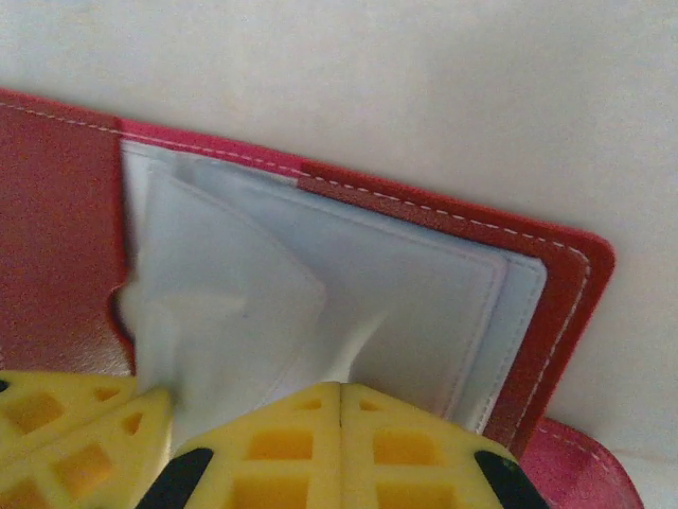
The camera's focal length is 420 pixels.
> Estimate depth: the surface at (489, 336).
Along the camera's viewing axis, the surface at (489, 336) is 8.3 centimeters out.
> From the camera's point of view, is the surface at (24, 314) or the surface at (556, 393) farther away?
Of the pair the surface at (556, 393) and the surface at (24, 314), the one farther out is the surface at (24, 314).
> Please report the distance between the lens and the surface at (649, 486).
Along the camera's viewing axis, the surface at (649, 486) is 8.7 centimeters out.
